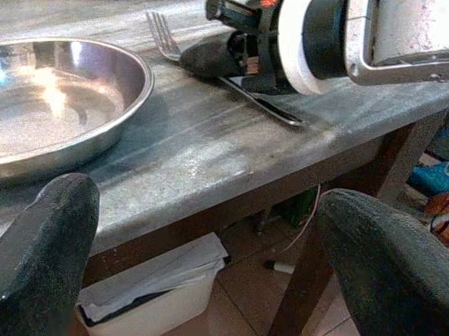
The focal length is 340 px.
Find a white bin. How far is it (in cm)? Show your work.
Position in the image: (158, 306)
Opposite edges: (86, 330), (223, 262)
Size in the image = sqrt((223 - 86)^2 + (330 - 262)^2) = 153 px
Physical size: about 30.2 cm
Depth = focal length * physical size / size in the image = 340 * 30.2 / 153 = 67.1 cm
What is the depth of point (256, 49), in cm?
21.0
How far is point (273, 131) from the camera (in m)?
0.218
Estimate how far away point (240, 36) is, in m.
0.220
